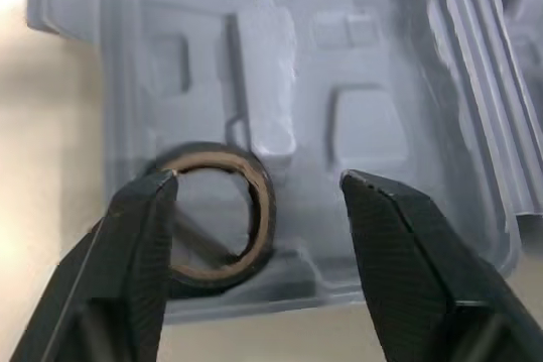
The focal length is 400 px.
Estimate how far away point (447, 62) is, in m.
0.14
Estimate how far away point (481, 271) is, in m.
0.06
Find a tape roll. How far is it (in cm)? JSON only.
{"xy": [190, 282], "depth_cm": 10.9}
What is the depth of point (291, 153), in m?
0.13
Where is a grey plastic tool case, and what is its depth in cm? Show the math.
Location: (326, 41)
Edges: (106, 118), (518, 72)
Size in pixels = sqrt((518 - 106)^2 + (118 - 72)^2) = 415 px
Real size ≈ 13.7 cm
Distance from the camera = focal length * real size / size in pixels = 400 * 13.7 / 415 = 13.2 cm
